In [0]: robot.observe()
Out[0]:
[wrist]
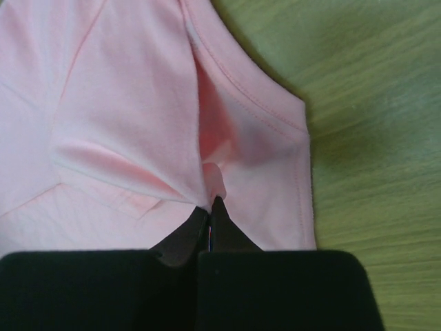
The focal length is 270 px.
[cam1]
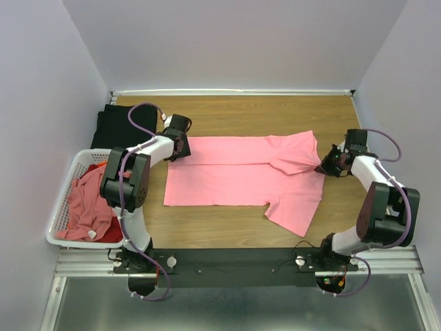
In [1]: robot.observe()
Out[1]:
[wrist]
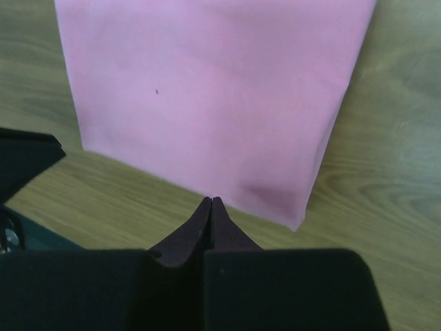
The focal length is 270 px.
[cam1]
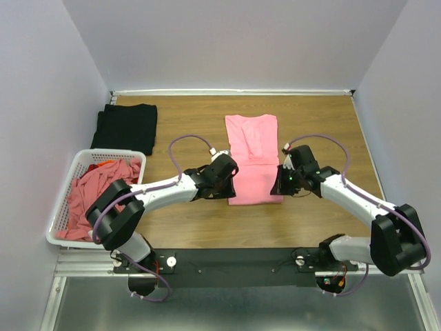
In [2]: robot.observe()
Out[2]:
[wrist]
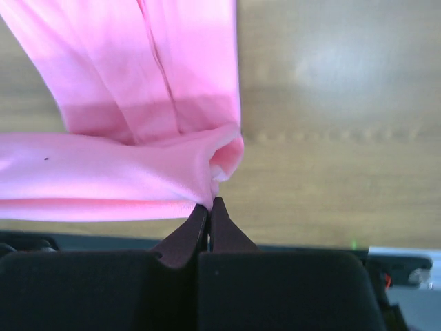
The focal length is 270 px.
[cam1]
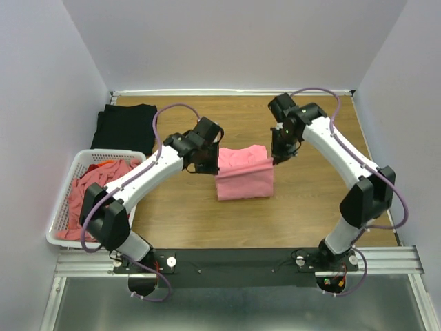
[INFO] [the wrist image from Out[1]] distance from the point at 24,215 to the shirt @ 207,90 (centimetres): 34.3
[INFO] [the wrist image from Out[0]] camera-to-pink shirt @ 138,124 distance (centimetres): 18.4
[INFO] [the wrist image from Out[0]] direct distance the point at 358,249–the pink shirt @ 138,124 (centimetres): 16.6
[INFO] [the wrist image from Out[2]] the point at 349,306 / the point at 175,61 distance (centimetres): 25.6
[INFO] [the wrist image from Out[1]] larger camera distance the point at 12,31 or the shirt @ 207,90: point at 12,31
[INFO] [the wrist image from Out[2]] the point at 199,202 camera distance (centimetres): 13.8
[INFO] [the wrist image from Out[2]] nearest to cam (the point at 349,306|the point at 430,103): point at 349,306
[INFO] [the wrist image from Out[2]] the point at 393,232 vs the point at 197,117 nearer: point at 197,117
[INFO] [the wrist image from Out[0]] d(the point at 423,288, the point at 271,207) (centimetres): 10.4
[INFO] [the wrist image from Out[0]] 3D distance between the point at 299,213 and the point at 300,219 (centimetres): 0.4
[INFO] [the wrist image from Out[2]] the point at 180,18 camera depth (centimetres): 22.9
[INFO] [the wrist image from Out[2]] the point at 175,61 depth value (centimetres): 25.2
